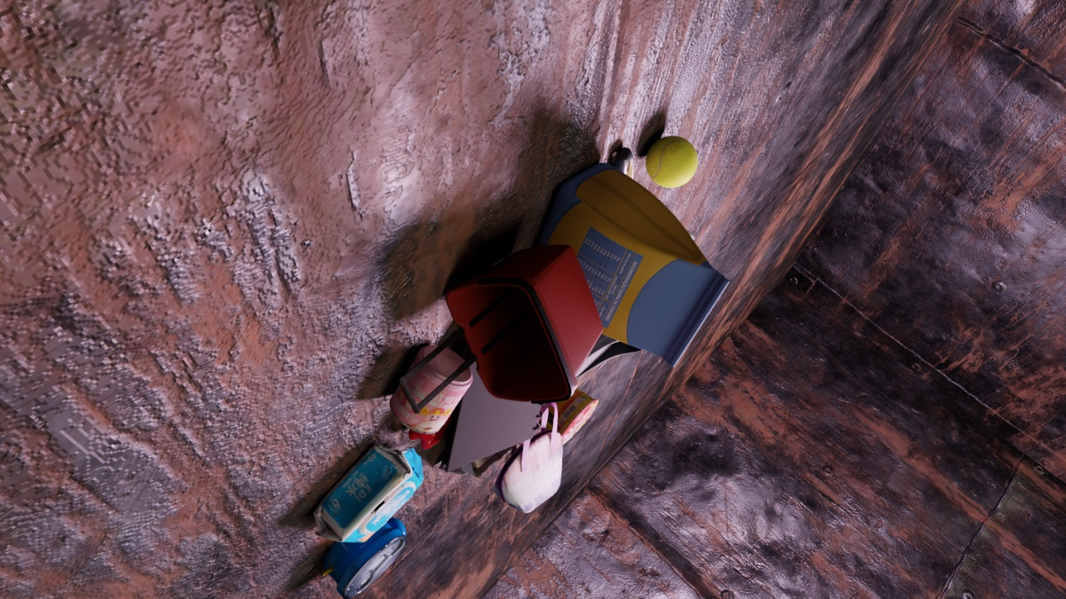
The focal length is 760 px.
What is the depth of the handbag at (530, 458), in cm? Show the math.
Edges: (556, 403), (498, 495)
True span ≈ 16.0 cm
Span in the image = √((556 − 498)² + (495 − 403)²) = 109 px
Distance = focal length × true span ÷ span in the image = 760 × 16.0 ÷ 109 = 111.6 cm
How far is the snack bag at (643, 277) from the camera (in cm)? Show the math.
Edges: (563, 182), (692, 339)
True span ≈ 23.2 cm
Span in the image = √((692 − 563)² + (339 − 182)²) = 203 px
Distance = focal length × true span ÷ span in the image = 760 × 23.2 ÷ 203 = 86.9 cm
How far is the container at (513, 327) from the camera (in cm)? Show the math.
Edges: (402, 377), (576, 376)
True span ≈ 17.9 cm
Span in the image = √((576 − 402)² + (377 − 376)²) = 174 px
Distance = focal length × true span ÷ span in the image = 760 × 17.9 ÷ 174 = 78.2 cm
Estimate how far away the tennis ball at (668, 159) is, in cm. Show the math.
Edges: (645, 162), (698, 162)
True span ≈ 6.7 cm
Span in the image = 698 − 645 = 53 px
Distance = focal length × true span ÷ span in the image = 760 × 6.7 ÷ 53 = 96.1 cm
